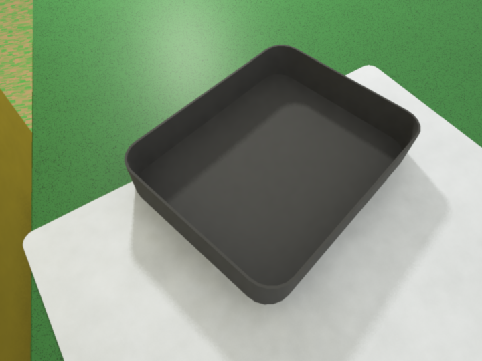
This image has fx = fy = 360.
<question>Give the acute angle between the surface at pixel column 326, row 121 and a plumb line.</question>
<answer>90 deg</answer>
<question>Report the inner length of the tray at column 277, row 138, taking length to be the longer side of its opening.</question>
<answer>11.6 inches</answer>
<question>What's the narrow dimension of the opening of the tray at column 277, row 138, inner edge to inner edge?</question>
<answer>9.3 inches</answer>
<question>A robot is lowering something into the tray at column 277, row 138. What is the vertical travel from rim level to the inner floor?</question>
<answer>2.0 inches</answer>
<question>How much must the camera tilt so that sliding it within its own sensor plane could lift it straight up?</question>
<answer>57 deg</answer>
